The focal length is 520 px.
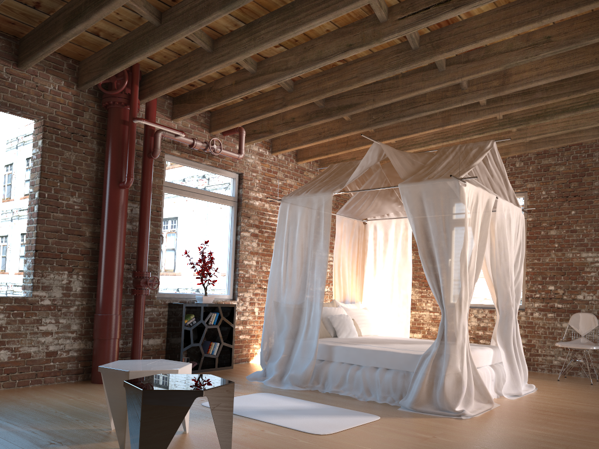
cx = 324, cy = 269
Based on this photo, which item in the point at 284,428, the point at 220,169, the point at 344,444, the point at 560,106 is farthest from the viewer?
the point at 220,169

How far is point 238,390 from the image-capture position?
17.4 ft

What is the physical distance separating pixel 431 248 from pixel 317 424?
6.49 ft

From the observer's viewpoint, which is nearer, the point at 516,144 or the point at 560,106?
the point at 560,106

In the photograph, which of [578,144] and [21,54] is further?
[578,144]

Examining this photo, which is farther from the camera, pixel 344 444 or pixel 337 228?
pixel 337 228

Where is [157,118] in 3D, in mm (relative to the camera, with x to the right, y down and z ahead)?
(-2024, -1814, 6208)

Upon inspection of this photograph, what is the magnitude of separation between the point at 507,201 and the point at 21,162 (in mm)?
32960

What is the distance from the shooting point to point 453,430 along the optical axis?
3978 millimetres

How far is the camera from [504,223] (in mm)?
5486

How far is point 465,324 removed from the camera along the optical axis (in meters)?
4.70

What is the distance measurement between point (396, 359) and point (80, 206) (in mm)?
3664

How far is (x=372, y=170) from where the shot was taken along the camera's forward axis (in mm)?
6447

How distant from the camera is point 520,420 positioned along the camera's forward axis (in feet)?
14.5

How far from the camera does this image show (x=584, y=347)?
655cm

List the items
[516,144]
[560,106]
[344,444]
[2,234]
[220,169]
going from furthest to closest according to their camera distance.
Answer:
[2,234] → [516,144] → [220,169] → [560,106] → [344,444]

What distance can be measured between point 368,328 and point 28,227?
4125 millimetres

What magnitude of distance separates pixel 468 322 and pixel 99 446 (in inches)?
243

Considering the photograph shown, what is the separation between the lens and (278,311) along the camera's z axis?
19.2ft

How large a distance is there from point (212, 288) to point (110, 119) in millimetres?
2502

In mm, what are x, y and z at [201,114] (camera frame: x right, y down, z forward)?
(-1621, -2011, 6724)

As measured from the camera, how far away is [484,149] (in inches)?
207

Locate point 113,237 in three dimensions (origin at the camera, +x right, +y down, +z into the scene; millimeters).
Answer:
(-2234, -338, 5448)
